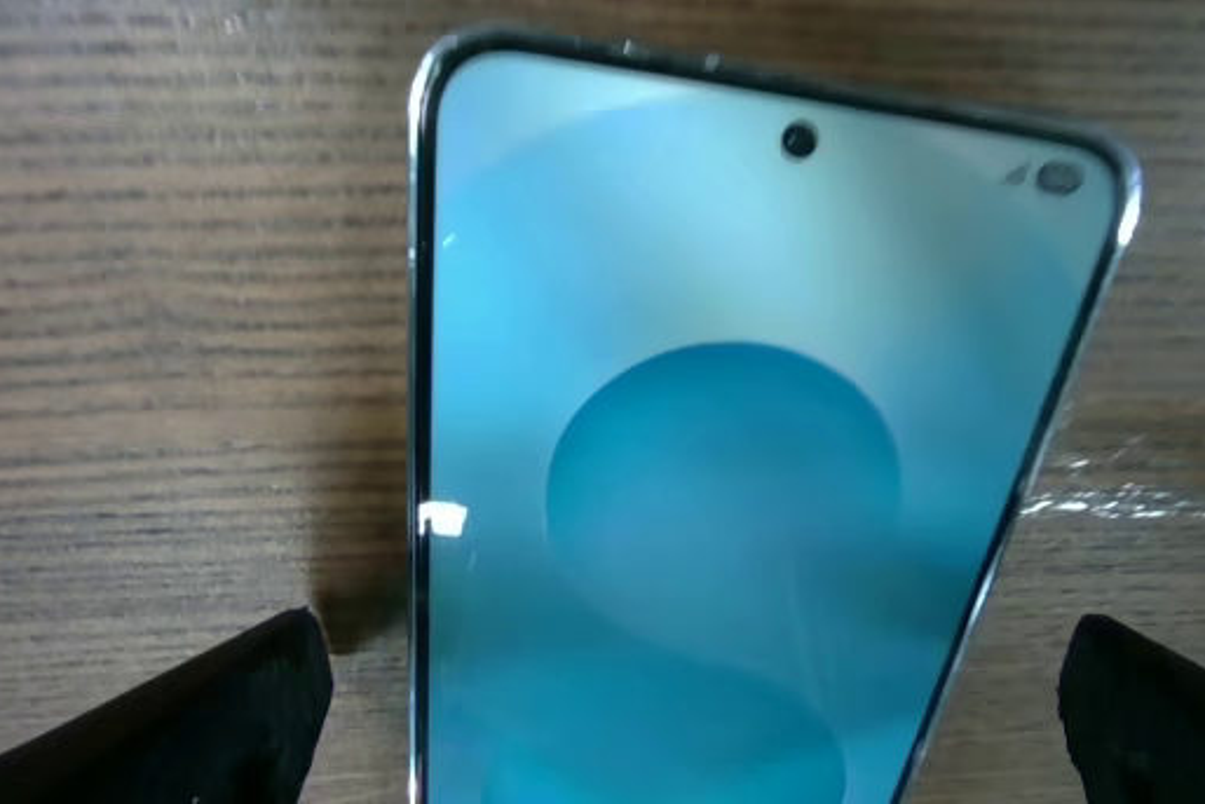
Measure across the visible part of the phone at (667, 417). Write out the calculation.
Actual size ≈ 7.7 cm
Edges: (411, 417), (1051, 417)
Size in pixels = 1051 − 411 = 640 px
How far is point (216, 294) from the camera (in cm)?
8.1
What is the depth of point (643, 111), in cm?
7.5
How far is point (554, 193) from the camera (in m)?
0.077
